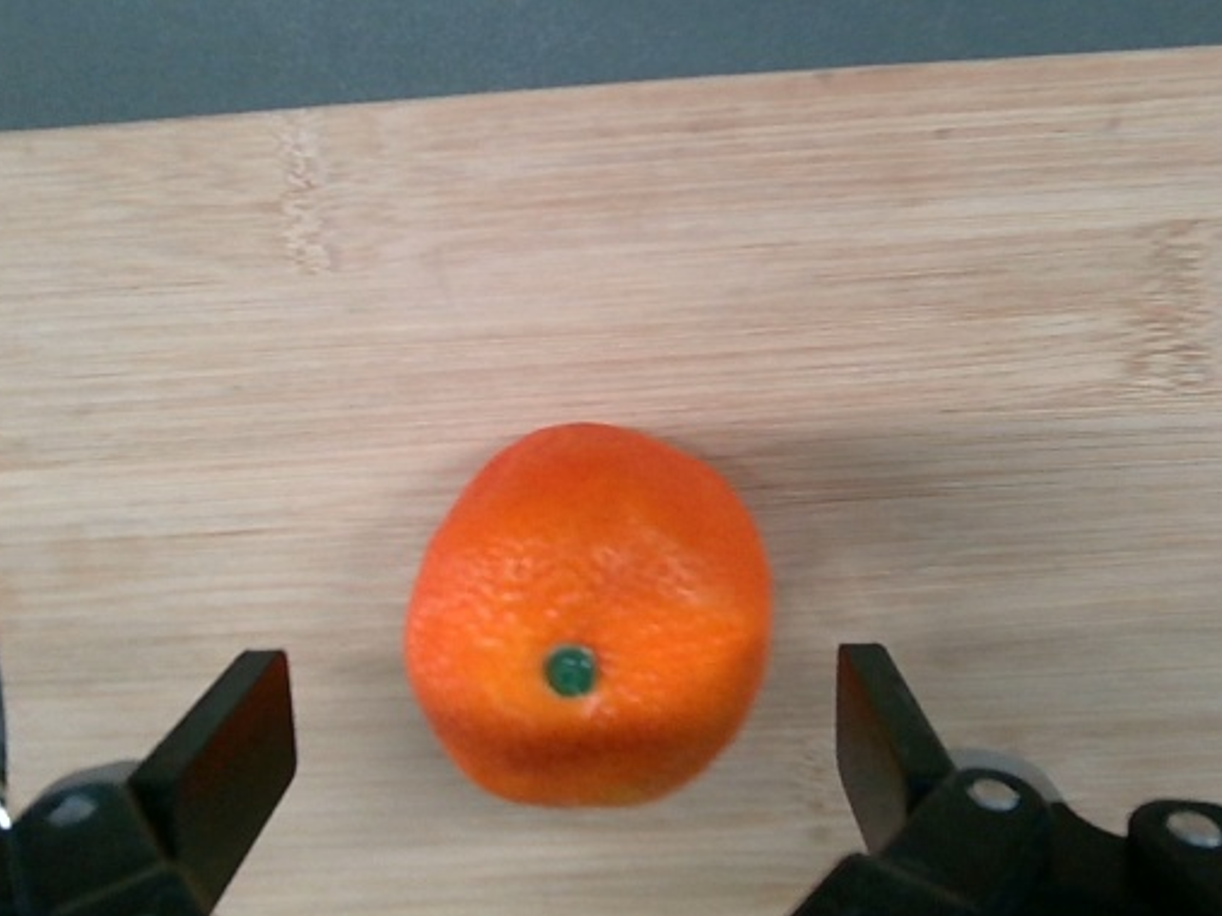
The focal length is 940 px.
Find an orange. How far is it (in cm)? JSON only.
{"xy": [589, 615], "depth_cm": 15.6}
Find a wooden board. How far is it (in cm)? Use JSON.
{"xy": [1006, 300], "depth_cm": 19.6}
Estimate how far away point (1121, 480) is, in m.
0.20
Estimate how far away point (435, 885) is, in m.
0.22
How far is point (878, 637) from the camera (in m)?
0.21
